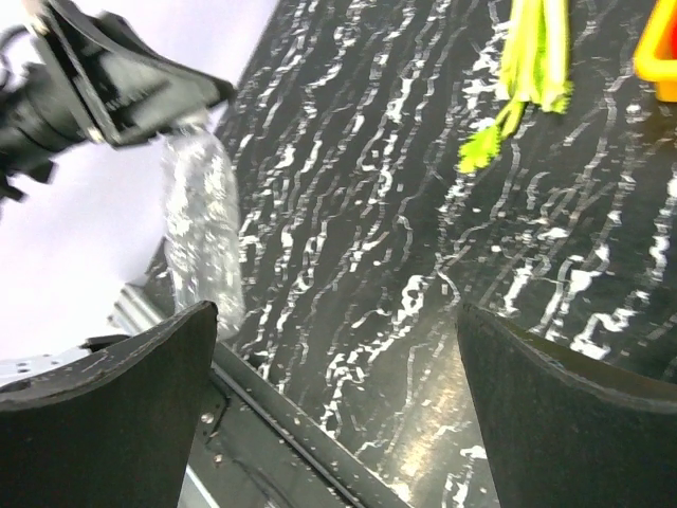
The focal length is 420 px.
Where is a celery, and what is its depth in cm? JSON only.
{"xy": [534, 58], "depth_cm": 42.3}
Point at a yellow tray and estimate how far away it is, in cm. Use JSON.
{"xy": [654, 62], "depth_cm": 31.5}
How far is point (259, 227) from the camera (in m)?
0.627
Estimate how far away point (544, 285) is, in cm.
37.3
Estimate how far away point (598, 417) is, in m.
0.068
